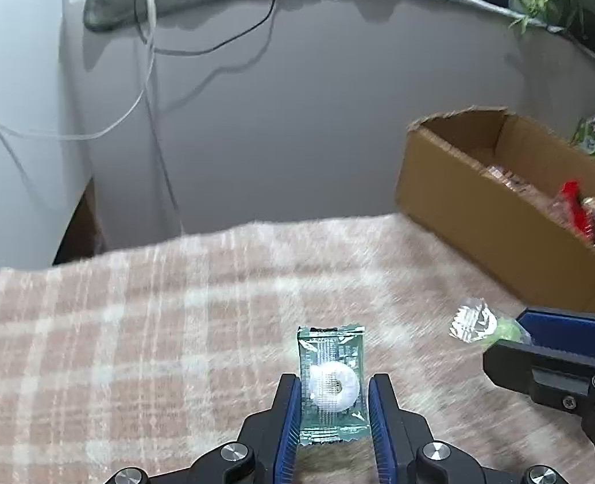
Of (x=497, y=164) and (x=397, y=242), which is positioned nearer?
(x=397, y=242)

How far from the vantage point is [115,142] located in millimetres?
538

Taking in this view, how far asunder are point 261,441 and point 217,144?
56.9 centimetres

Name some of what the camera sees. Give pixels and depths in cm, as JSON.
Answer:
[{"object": "checked cloth", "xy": [112, 349], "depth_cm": 15.3}]

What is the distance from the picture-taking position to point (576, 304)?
5.77 inches

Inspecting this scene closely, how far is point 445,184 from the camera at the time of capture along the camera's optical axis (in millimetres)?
200

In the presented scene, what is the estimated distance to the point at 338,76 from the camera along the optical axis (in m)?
0.551

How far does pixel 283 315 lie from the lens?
172 mm

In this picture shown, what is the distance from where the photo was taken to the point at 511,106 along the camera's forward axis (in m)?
0.632

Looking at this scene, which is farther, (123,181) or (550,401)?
(123,181)

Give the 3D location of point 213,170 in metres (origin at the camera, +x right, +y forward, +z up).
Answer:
(-0.151, 0.616, 0.130)

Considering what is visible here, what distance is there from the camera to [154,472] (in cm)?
11.1

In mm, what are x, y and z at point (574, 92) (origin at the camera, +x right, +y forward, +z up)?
(655, 615, 405)

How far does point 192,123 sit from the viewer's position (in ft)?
1.819

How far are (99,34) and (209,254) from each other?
47.5 cm

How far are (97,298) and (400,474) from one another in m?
0.179

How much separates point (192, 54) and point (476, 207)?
1.595 ft

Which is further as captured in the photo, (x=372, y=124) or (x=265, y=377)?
(x=372, y=124)
